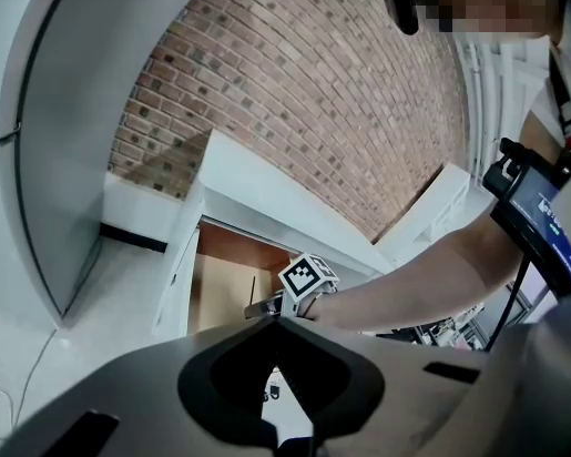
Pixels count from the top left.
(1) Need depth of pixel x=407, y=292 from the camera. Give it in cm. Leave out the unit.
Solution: 19.3
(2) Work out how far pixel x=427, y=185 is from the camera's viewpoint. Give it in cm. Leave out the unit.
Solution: 150.6
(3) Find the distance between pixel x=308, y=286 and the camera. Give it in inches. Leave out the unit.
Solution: 10.5
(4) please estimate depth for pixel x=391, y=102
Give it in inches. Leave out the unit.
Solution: 32.1
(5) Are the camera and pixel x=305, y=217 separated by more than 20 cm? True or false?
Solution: True.
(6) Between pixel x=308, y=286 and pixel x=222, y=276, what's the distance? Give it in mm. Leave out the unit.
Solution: 251
